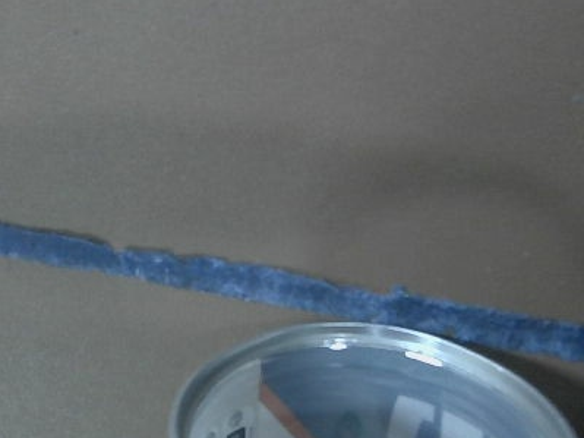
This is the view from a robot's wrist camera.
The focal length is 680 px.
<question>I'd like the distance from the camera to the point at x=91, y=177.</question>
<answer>6.4 in</answer>
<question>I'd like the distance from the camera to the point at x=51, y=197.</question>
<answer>6.5 in</answer>
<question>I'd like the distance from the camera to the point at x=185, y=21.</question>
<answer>5.8 in</answer>
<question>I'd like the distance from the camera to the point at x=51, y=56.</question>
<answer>6.1 in</answer>
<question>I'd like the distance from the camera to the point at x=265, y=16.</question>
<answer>5.7 in</answer>
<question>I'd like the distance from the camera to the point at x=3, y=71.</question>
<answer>6.2 in</answer>
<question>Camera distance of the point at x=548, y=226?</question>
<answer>5.9 in</answer>
